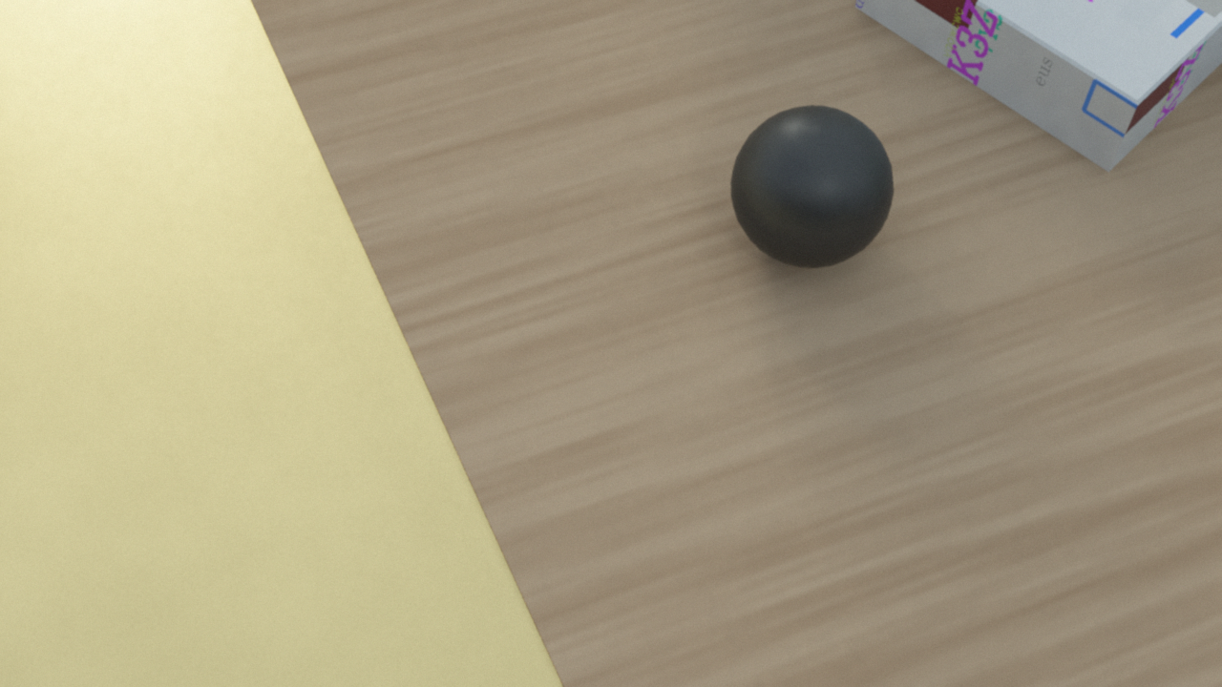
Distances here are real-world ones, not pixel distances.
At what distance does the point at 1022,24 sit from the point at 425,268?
0.551 ft

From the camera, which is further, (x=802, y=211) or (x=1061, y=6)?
(x=1061, y=6)

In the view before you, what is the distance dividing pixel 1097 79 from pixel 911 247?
0.211 feet

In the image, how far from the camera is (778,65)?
1.617ft

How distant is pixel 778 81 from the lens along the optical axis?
1.606 feet

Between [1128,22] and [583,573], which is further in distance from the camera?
[1128,22]

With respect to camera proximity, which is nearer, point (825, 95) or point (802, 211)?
point (802, 211)

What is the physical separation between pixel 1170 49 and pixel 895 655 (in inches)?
7.21

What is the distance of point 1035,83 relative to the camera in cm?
47.6

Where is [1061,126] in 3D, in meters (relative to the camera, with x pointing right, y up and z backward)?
(0.120, 0.058, -0.478)

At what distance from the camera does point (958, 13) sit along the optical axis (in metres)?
0.480

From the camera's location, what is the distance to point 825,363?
0.436m

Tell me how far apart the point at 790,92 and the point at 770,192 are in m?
0.071

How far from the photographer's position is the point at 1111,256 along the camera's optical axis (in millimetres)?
460

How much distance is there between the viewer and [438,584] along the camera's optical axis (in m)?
0.396

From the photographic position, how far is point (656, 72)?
489mm

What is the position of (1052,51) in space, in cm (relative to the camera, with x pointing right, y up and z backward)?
(11.4, 7.6, -46.5)
